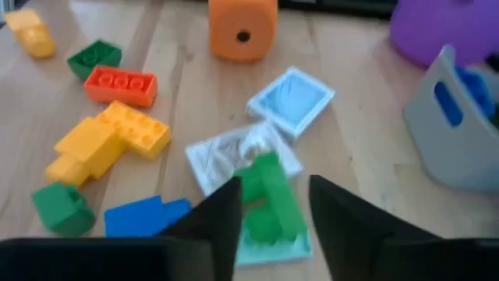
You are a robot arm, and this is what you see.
The separation between the fingertips and the white card seen at [291, 101] measures 7 inches.
Along the gripper's own axes, the green brick seen at [66, 215] is offset from the fingertips by 5 inches left, 2 inches down and 2 inches forward.
The lateral move that lines the hand up with the grey bin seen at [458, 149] is 7 inches right.
